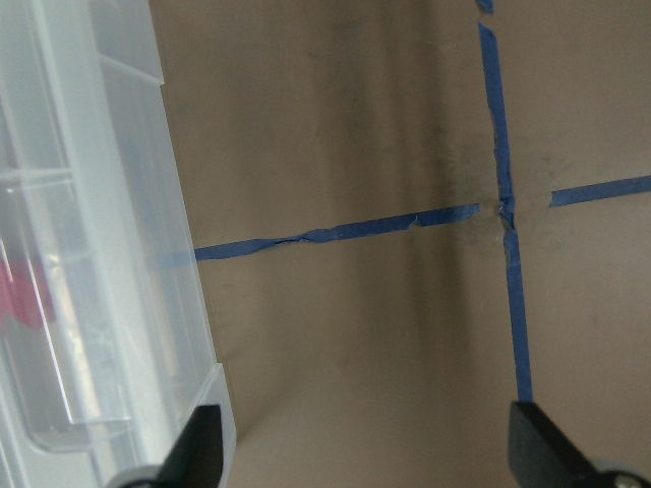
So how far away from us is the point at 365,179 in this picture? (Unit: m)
It's roughly 0.306 m from the lens.
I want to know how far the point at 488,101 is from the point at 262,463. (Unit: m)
About 0.296 m.
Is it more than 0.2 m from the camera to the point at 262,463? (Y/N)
Y
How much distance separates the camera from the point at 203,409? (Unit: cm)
Looks like 14.0 cm.
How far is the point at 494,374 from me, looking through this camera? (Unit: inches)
It's about 12.8 in away.
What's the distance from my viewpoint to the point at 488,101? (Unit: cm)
Around 29.4 cm.
